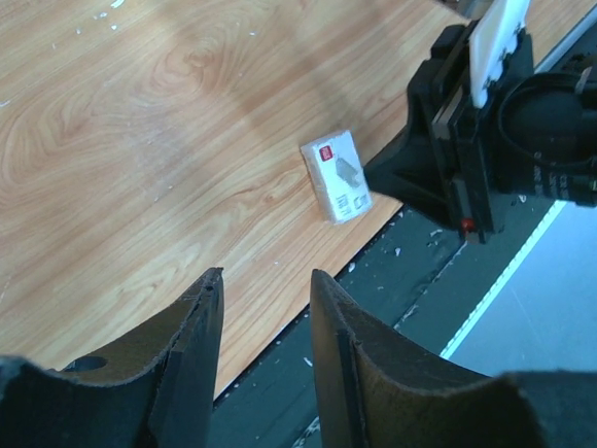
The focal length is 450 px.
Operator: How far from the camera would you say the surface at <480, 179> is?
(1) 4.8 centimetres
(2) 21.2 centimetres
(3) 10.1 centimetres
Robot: 2
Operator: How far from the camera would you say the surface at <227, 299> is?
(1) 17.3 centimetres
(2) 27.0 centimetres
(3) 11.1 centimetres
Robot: 2
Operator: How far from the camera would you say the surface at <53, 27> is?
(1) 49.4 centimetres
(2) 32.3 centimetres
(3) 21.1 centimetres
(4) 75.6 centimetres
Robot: 3
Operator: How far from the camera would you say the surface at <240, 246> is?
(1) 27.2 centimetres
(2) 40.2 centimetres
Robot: 1
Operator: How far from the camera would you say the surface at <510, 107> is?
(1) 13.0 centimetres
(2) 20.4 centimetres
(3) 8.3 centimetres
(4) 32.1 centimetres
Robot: 2
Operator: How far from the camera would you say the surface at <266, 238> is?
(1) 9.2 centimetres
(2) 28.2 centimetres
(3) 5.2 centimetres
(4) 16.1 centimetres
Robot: 2
